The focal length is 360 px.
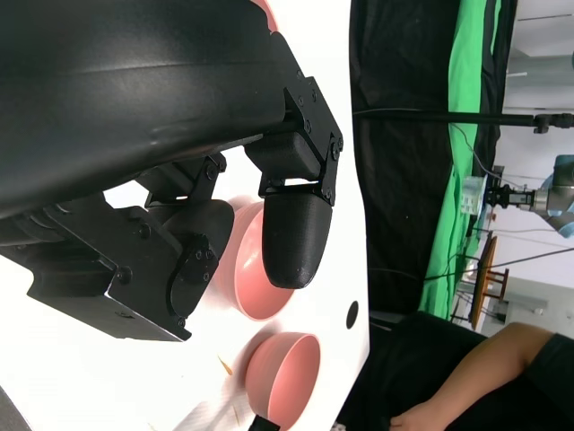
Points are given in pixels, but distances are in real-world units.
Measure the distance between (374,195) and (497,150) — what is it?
0.95 metres

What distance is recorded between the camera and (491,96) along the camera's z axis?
106.2 cm

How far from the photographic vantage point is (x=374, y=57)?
86.5cm

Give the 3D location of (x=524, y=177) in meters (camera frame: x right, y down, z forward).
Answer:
(1.062, -0.175, 1.613)

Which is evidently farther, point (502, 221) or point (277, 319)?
point (502, 221)

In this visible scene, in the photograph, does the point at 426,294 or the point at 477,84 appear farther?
the point at 426,294

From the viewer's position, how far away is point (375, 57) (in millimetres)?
864

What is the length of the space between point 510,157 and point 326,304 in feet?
4.67

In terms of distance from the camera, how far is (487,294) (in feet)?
4.27

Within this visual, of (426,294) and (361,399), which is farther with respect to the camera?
(426,294)

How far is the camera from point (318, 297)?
58.1 cm

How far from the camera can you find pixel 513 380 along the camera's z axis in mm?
747

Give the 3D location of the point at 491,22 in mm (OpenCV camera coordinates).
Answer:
(501, -485, 885)

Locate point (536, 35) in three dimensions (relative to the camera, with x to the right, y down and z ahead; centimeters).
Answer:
(105.1, -77.3, 151.1)

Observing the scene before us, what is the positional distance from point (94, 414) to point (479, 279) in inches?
47.36

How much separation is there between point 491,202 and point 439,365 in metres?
0.75

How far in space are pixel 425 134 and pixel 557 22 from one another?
113.4cm

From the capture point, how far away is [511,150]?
158.9 cm

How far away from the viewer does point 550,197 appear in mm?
1198

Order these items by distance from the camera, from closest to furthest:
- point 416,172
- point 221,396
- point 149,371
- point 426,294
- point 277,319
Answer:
point 149,371 < point 221,396 < point 277,319 < point 416,172 < point 426,294

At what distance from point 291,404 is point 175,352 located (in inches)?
8.05

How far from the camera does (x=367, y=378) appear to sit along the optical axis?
0.94m

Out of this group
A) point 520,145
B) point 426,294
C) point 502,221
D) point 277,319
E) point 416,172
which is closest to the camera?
point 277,319
